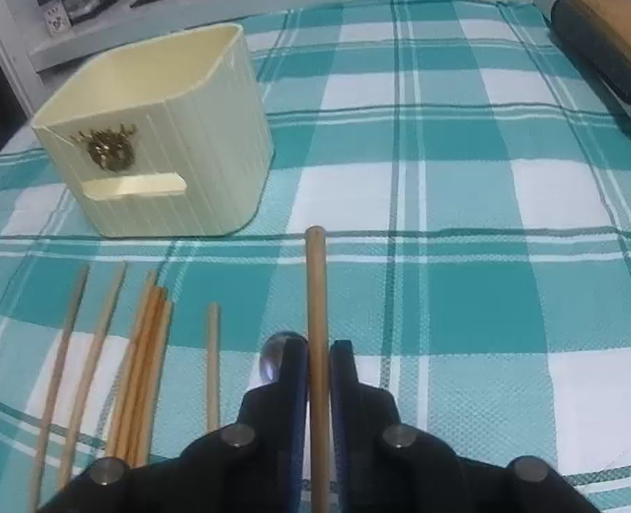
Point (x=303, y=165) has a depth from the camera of 363 millimeters.
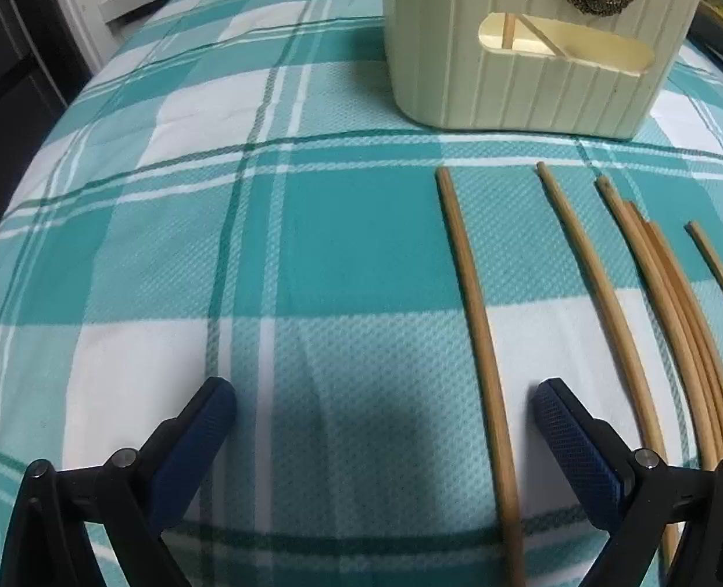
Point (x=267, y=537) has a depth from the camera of 92 millimeters.
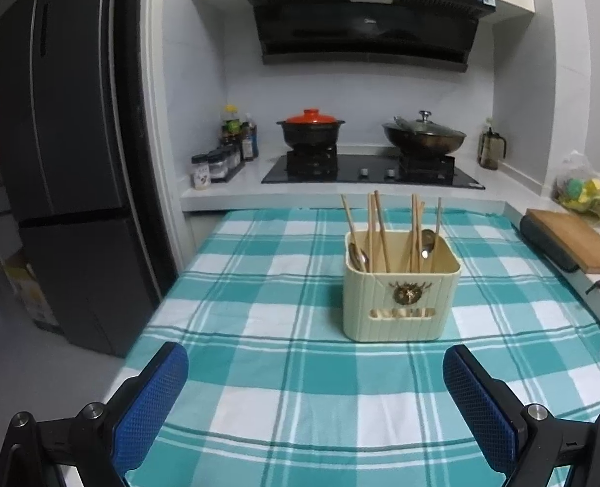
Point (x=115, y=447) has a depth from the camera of 54 millimeters.
